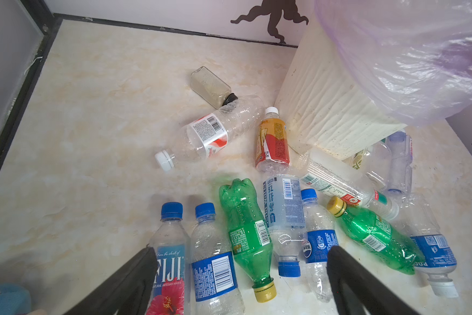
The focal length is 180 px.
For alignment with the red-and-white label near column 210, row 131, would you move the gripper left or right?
Left.

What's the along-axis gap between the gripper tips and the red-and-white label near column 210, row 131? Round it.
Approx. 23 cm.

